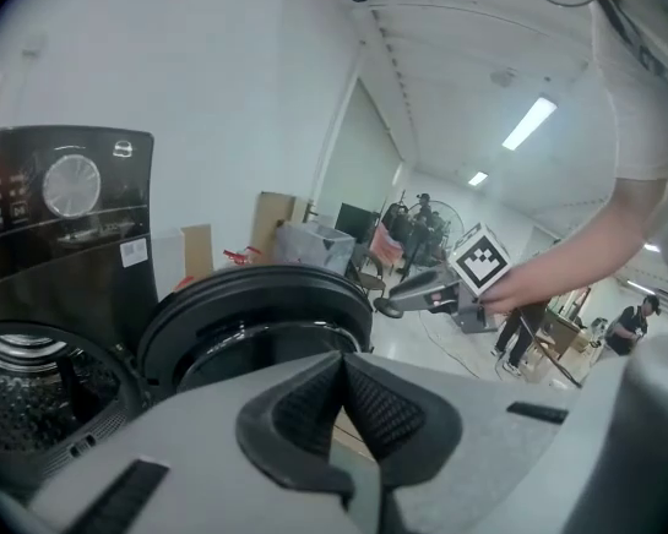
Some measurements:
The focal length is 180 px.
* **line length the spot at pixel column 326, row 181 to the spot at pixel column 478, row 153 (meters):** 3.41
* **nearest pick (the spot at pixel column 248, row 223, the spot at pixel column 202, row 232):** spot at pixel column 202, row 232
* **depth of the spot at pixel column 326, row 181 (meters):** 2.13
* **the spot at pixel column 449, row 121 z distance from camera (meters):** 2.35
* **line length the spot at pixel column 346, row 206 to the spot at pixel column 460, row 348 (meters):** 2.35
